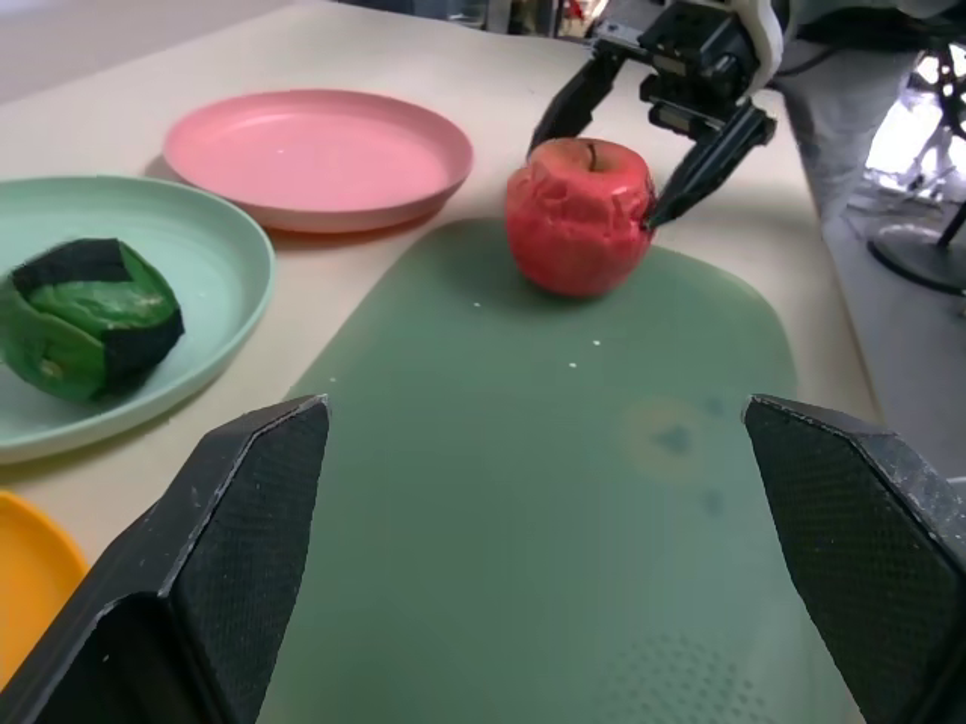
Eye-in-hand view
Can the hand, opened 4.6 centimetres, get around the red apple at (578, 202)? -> no
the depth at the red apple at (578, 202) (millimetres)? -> about 264 millimetres
